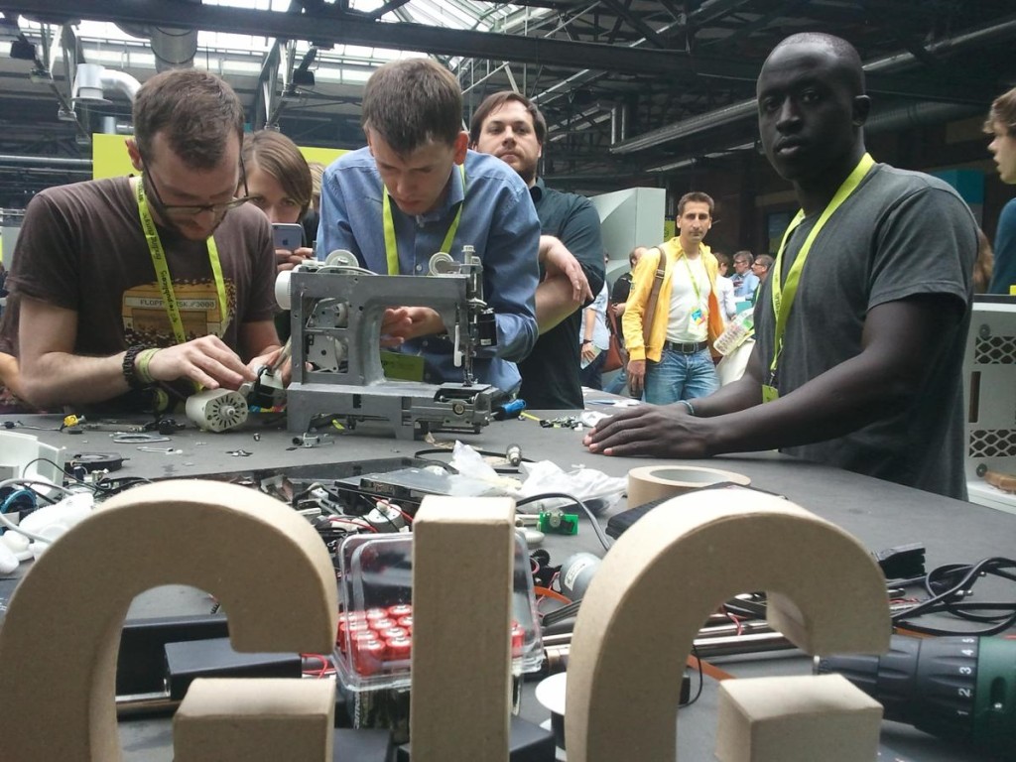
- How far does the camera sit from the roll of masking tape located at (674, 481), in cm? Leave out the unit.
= 112.8
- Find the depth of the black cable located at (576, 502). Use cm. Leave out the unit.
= 112.5
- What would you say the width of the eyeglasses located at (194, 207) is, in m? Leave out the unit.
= 0.143
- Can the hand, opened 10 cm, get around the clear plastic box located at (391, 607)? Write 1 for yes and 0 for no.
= 0
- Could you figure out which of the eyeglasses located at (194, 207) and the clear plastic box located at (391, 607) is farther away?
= eyeglasses
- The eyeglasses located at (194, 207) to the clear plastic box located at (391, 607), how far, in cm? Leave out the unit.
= 94.6
